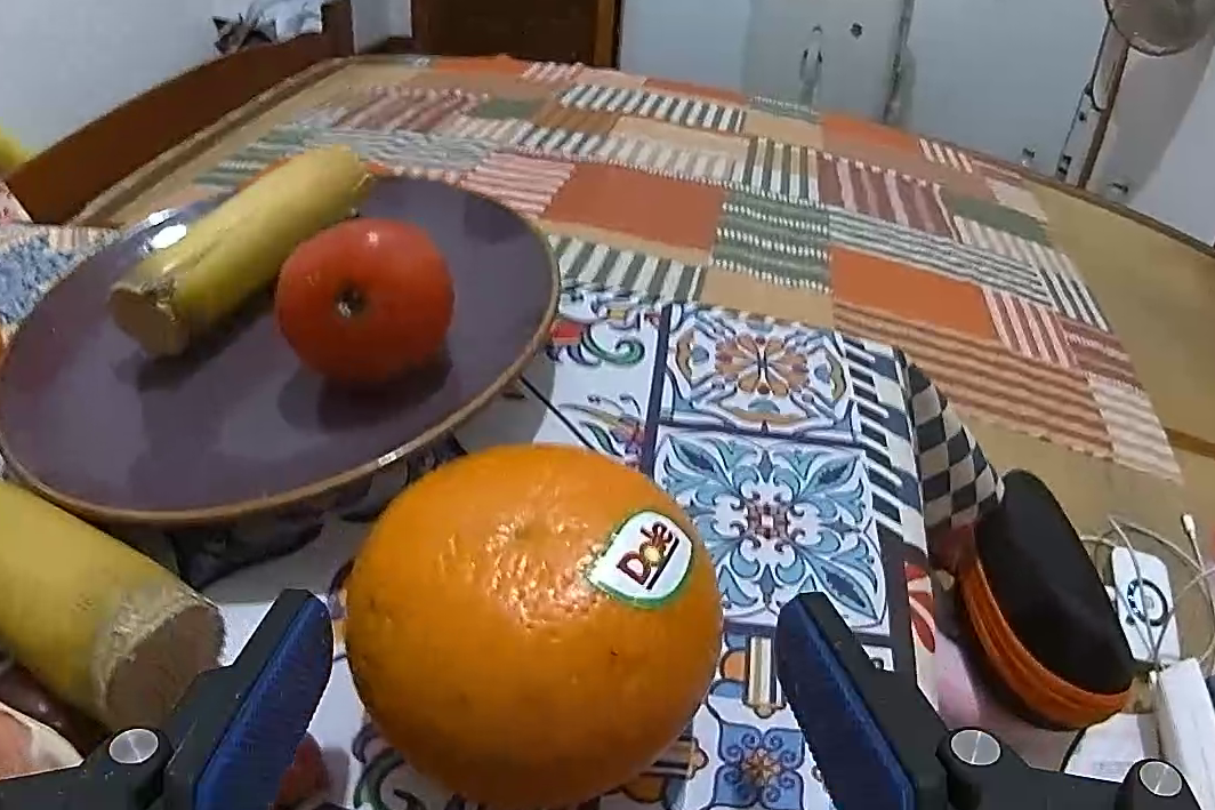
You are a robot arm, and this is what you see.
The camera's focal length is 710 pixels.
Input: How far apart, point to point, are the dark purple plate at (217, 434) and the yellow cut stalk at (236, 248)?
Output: approx. 0.064 m
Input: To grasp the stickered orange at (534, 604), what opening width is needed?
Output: approx. 0.059 m
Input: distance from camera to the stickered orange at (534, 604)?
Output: approx. 0.097 m
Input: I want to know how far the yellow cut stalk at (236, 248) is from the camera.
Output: approx. 0.207 m
